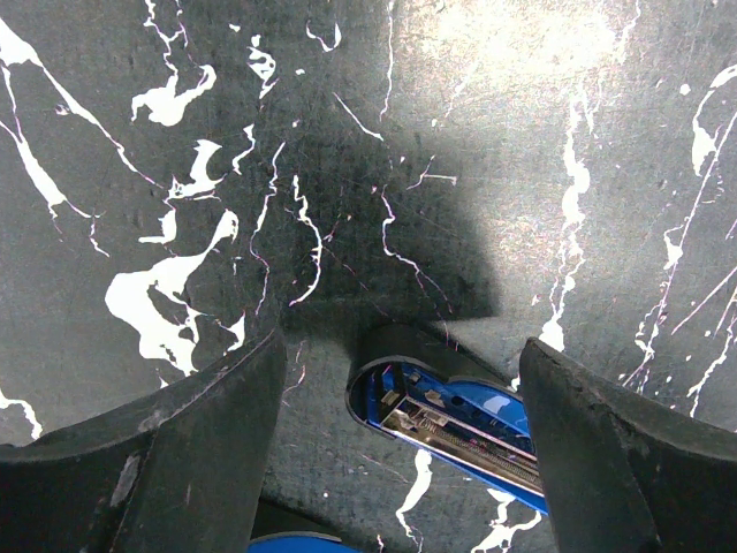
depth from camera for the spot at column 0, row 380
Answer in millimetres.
Looks like 162 mm.

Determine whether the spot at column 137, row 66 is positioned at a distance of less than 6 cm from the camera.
No

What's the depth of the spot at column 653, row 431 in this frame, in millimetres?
The depth is 72 mm.

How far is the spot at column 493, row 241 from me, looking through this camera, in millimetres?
Approximately 149 mm.

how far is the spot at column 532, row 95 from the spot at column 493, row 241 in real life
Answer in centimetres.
roughly 4.3 cm

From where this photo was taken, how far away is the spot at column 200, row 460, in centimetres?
9.2 cm, roughly.

